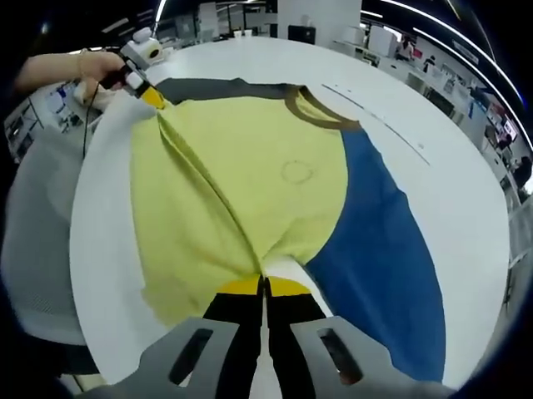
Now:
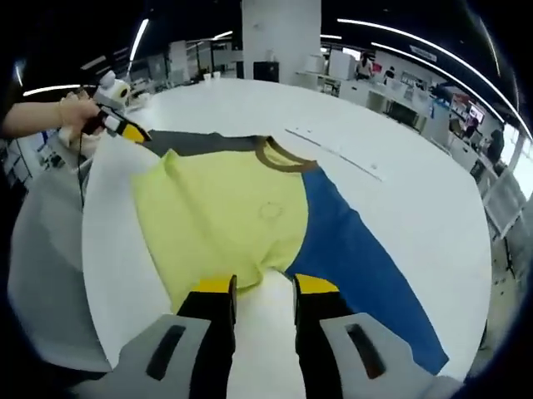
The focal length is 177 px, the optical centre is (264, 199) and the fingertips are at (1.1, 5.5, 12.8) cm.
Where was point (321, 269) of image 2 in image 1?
[351, 264]
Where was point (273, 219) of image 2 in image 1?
[300, 184]
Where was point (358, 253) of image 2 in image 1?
[399, 246]
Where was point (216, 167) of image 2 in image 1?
[233, 113]
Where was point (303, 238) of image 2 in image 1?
[338, 218]
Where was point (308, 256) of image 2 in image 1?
[339, 245]
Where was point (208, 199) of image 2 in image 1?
[217, 149]
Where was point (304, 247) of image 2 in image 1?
[337, 231]
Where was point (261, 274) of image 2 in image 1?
[269, 263]
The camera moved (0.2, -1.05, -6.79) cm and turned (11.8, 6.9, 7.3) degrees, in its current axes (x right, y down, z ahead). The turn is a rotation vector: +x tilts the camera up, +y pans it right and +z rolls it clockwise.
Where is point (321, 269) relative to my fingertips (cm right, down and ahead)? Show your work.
Match in image 1: (351, 264)
Lens distortion: noticeable, but triangulation still works here
With the camera's turn undone = (351, 264) rotated by (-11.8, -6.9, -7.3) degrees = (343, 293)
Disparity in y = 293 - 269 = 24 px
Pixels from centre = 293 - 199 = 94 px
Depth = (focal length × move down - pixels from centre × move ahead) / disparity = (177 × (-1.05) - 94 × (-6.79)) / 24 = (-185.85 - (-638.26)) / 24 = 452.41 / 24 = 18.9 cm
Right of the camera ≈ 6.7 cm
Down from the camera ≈ 8.3 cm
From the fingertips = (right, down, depth) - fingertips = (6.7, 8.3, 18.9) - (1.1, 5.5, 12.8) = (5.6, 2.8, 6.1) cm
Between the fingers? no
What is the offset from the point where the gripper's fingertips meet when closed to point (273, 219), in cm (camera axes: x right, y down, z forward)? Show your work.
Match in image 1: (300, 184)
Lens distortion: small
With the camera's turn undone = (300, 184) rotated by (-11.8, -6.9, -7.3) degrees = (278, 217)
Disparity in x = 278 - 273 = 5 px, too small to triangulate
Estimated depth ≈ 24.3 cm
Right of the camera ≈ 1.3 cm
Down from the camera ≈ 2.9 cm
From the fingertips = (right, down, depth) - fingertips = (1.3, 2.9, 24.3) - (1.1, 5.5, 12.8) = (0.2, -2.6, 11.5) cm
Between the fingers? no
